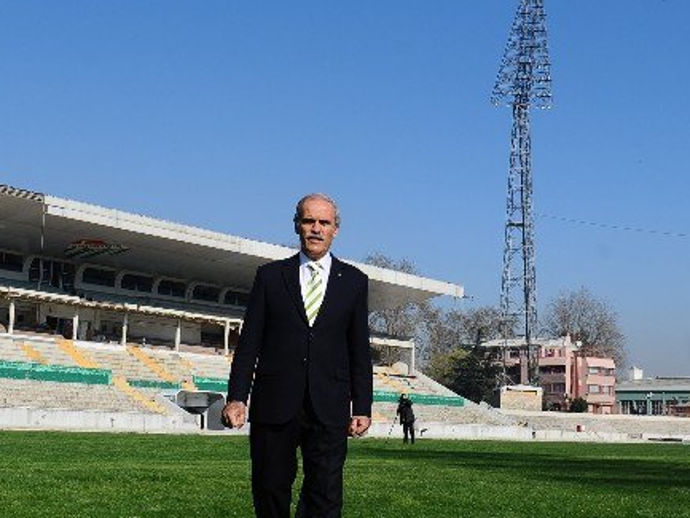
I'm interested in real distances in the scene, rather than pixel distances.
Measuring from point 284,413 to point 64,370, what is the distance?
41.2m

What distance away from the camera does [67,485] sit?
9.52 m

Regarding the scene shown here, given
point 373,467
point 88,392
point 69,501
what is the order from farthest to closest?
point 88,392 > point 373,467 > point 69,501

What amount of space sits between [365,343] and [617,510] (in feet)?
17.9

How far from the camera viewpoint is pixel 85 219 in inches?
2018

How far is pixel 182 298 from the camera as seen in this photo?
214 ft

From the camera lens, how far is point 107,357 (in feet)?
172

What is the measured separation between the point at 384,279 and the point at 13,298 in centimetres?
2869

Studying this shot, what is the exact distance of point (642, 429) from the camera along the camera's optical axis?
211ft

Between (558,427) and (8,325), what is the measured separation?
36460mm

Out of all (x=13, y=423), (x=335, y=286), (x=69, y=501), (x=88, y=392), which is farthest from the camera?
(x=88, y=392)

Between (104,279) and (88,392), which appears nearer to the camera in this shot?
(88,392)

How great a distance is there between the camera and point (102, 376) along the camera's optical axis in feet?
149

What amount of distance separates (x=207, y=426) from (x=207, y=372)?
51.1 ft

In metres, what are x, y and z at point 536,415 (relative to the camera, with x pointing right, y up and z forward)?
(13.85, -11.44, 70.54)

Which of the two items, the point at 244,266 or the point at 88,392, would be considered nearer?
the point at 88,392

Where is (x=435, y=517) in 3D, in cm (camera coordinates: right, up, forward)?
(77, -222, 824)

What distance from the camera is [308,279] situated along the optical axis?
17.0ft

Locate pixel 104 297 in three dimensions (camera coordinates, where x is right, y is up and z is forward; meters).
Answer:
(-14.85, -2.39, 58.39)

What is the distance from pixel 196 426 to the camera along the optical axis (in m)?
41.0

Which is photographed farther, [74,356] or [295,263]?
[74,356]

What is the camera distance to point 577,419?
67.8 m

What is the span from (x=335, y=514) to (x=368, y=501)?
4.81m
